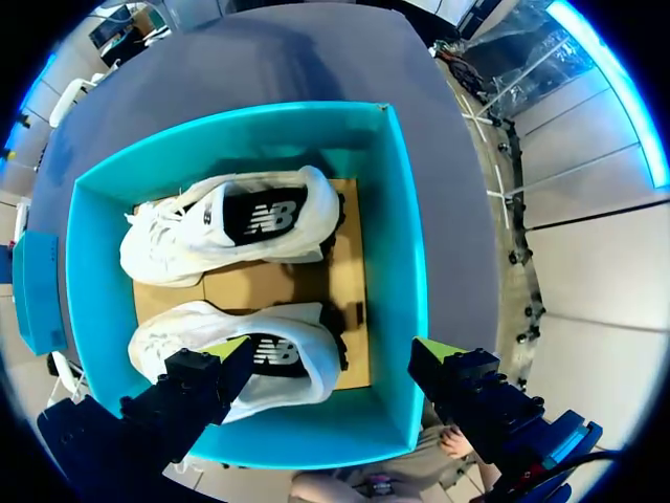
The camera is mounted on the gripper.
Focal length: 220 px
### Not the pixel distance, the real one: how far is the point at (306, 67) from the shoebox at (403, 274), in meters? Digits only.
0.392

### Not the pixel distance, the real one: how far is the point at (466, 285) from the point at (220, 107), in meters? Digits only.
0.490

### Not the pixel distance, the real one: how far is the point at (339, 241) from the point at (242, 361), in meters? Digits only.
0.199

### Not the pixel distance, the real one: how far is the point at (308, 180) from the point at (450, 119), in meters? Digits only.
0.346

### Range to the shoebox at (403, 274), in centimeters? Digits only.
15.9

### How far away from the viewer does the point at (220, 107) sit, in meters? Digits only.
0.273

